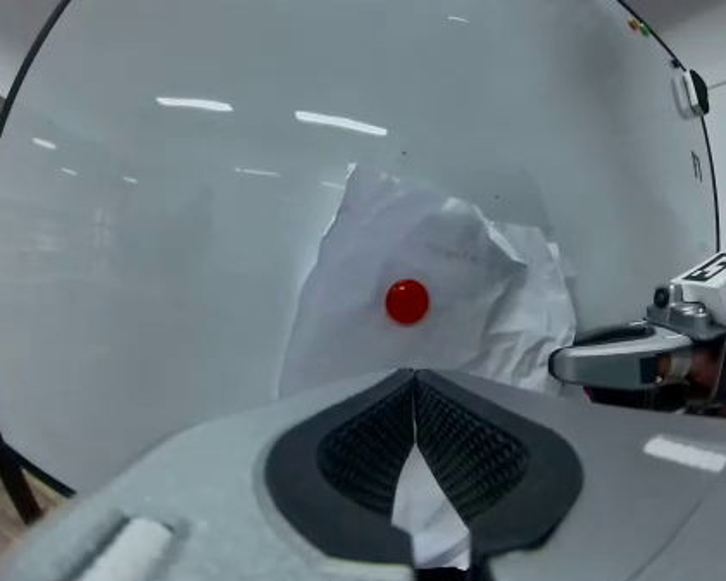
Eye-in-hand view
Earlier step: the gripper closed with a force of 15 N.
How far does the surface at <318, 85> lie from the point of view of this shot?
15.8 cm
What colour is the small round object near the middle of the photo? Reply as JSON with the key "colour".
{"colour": "red"}
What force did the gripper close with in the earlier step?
The gripper closed with a force of 15 N.
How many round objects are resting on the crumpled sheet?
There is one round object on the crumpled sheet.
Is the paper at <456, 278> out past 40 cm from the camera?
No
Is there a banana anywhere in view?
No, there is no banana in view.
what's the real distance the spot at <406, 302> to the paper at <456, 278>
4.1 cm
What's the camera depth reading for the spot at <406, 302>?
17.7 cm
